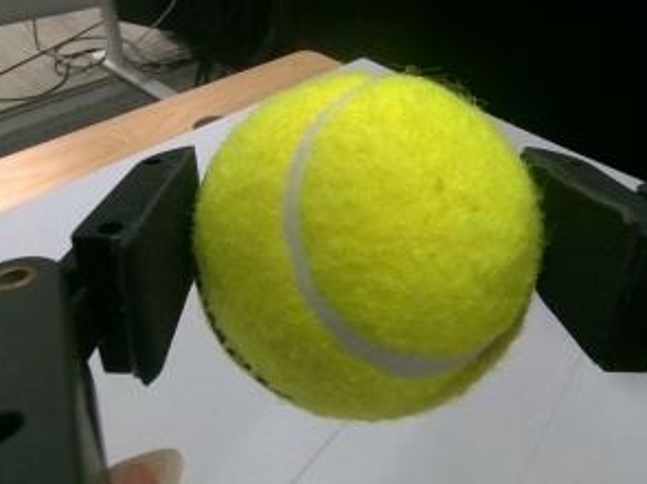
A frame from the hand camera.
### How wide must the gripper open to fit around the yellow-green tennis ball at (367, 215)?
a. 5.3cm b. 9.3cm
a

